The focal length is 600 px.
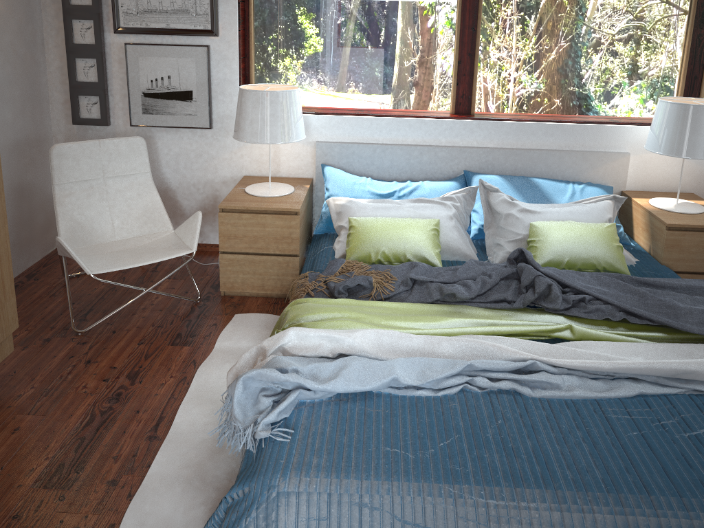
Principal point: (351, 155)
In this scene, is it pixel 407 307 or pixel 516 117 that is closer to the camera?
pixel 407 307

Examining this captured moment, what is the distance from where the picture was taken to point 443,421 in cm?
182

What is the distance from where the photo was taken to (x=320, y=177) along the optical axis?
12.0 ft

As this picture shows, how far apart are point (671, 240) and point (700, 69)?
119cm

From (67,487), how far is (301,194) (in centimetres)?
178

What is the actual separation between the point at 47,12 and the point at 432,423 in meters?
3.17

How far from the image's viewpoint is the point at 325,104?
3751mm

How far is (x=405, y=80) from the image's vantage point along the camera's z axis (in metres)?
3.69

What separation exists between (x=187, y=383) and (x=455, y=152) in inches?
77.5

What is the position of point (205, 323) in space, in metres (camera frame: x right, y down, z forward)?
(-0.72, 0.83, 2.95)

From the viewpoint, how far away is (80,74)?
11.8 feet

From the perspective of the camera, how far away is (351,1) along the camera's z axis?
11.8 feet

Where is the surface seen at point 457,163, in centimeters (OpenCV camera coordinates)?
(64, 5, 361)

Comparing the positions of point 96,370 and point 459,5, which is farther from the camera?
point 459,5

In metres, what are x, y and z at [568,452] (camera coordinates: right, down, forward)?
(0.61, 0.84, 1.70)

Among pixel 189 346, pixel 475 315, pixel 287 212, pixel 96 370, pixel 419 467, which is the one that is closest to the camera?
pixel 419 467

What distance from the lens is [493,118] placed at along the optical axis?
11.8 feet

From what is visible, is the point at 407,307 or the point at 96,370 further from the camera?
the point at 96,370

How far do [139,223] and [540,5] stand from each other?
103 inches

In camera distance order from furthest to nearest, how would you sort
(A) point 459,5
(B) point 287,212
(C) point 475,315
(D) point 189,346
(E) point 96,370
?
1. (A) point 459,5
2. (B) point 287,212
3. (D) point 189,346
4. (E) point 96,370
5. (C) point 475,315

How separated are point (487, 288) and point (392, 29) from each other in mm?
1786

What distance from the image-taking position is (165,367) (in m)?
2.58

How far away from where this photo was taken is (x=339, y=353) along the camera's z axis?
2060mm
